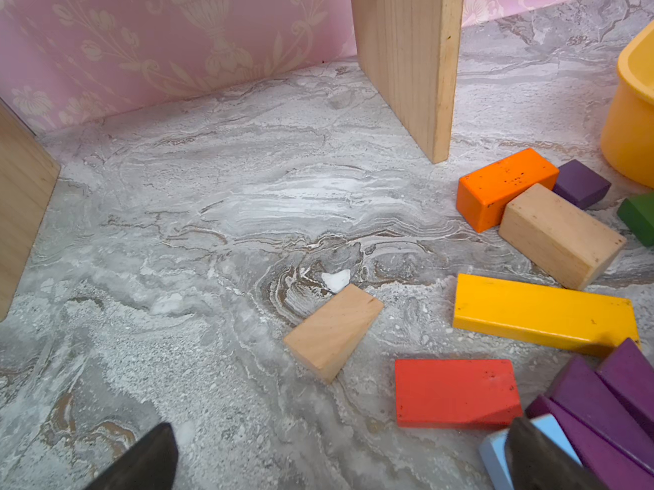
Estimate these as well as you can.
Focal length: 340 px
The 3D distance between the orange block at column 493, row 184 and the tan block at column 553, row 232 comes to 49mm.
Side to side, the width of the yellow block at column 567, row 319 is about 31mm.
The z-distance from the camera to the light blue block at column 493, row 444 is 143mm.
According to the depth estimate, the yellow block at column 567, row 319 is 182mm from the camera.
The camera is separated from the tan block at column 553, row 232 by 198mm.
